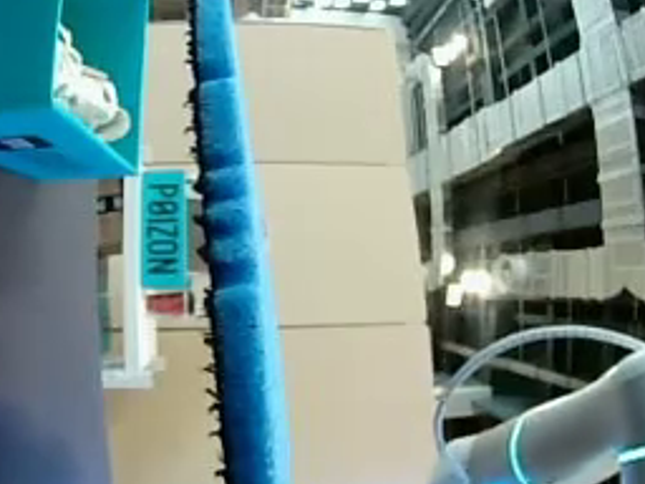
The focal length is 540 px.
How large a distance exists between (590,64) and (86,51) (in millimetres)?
6106

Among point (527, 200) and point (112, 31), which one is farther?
point (527, 200)

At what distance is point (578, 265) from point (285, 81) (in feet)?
15.210

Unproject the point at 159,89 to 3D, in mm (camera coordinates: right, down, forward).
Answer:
(-796, -776, 2504)

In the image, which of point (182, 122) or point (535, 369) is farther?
point (535, 369)

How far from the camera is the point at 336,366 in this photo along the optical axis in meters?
2.264

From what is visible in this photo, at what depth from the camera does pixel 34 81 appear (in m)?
0.314

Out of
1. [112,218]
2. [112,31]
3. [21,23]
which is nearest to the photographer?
[21,23]

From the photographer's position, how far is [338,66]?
266.9 cm

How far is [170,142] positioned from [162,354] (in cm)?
100.3

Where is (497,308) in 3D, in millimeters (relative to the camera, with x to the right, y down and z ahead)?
(2482, 902, 7206)

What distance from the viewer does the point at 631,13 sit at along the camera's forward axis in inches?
190.37

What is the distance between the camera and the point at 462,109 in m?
8.072

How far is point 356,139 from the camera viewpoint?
102.24 inches

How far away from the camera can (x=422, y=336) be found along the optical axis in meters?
2.345

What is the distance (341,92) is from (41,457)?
2.359 meters

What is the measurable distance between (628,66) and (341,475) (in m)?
5.139

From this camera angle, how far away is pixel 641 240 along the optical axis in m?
4.876

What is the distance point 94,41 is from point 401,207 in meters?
1.990

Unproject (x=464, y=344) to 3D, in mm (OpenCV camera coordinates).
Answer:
(2169, 1507, 7761)

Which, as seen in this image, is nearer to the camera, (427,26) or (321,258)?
(321,258)

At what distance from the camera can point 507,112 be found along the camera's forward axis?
6892mm

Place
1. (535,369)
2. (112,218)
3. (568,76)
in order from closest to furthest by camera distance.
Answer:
1. (112,218)
2. (568,76)
3. (535,369)
